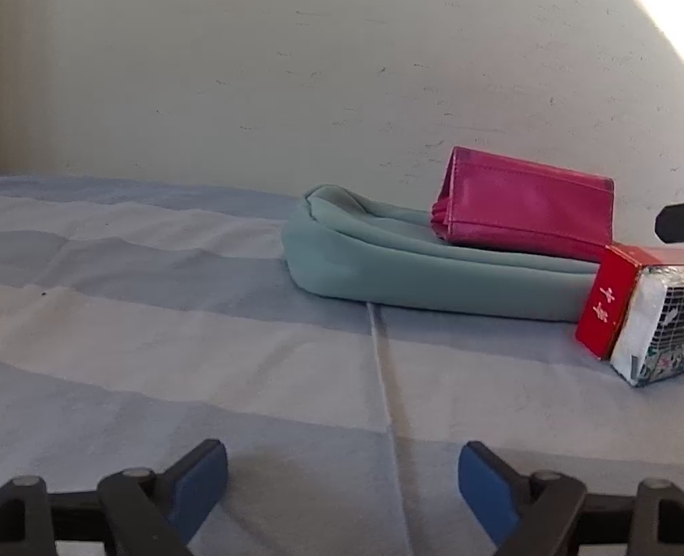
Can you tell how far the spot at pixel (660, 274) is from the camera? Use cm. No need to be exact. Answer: 21 cm
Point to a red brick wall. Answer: not in view
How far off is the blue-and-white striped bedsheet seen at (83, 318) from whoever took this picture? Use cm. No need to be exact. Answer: 22 cm
